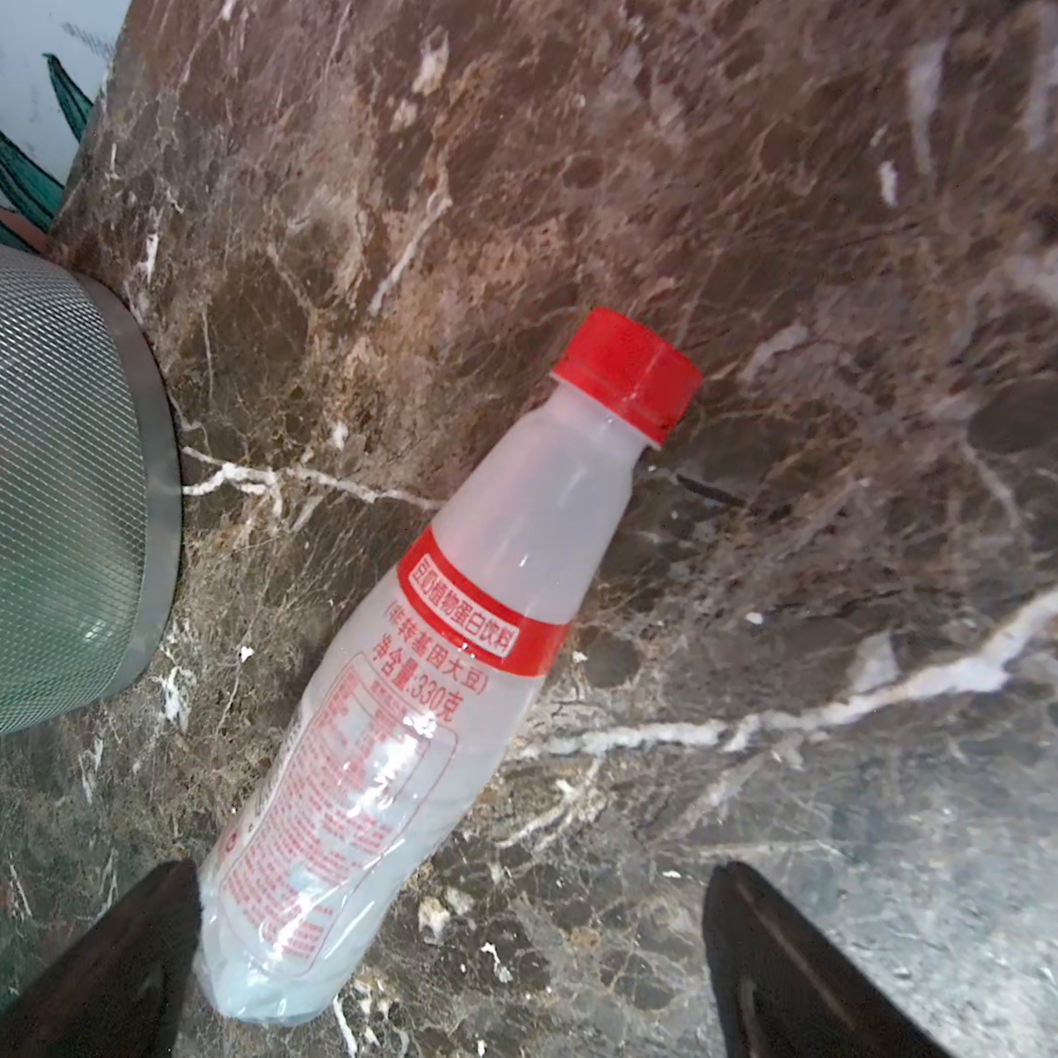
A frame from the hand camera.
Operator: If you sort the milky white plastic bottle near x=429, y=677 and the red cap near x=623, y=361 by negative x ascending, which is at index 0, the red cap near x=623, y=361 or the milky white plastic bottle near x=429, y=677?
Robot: The red cap.
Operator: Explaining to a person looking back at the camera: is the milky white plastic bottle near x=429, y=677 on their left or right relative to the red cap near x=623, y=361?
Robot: Right.
